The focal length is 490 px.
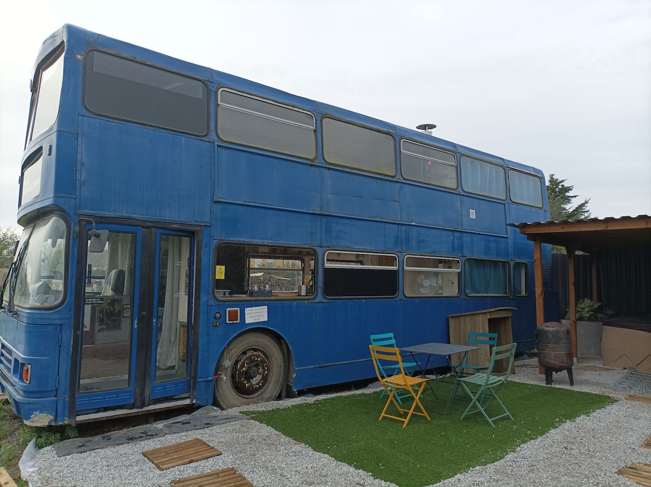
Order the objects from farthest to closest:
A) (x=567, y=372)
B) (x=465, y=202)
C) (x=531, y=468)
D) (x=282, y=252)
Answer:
1. (x=465, y=202)
2. (x=567, y=372)
3. (x=282, y=252)
4. (x=531, y=468)

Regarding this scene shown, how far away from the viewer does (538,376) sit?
28.6 feet

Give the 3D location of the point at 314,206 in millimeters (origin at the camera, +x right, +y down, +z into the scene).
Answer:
(-155, -544, 7117)

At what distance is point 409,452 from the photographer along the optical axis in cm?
461

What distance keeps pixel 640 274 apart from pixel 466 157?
5523 mm

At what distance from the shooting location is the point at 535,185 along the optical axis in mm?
11820

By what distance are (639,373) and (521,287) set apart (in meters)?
2.86

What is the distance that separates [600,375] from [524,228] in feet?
9.86

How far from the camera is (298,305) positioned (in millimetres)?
6785

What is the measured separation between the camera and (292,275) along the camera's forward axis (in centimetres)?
679

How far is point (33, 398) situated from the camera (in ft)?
15.5

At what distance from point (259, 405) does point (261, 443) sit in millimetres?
1393

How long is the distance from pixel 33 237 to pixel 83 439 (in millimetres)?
2273

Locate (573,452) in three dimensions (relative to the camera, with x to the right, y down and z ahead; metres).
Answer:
(2.40, 2.03, 4.71)

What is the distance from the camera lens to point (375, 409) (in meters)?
6.19

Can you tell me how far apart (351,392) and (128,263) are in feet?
12.2

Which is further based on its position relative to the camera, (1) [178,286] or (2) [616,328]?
(2) [616,328]

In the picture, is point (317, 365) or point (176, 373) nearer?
point (176, 373)

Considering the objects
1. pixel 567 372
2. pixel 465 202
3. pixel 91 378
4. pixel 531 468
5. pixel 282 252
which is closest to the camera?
pixel 531 468

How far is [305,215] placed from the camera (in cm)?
700

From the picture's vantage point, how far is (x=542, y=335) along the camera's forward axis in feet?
25.6

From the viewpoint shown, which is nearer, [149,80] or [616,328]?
[149,80]

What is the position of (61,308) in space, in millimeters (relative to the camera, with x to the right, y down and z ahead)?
(-2640, 654, 4859)
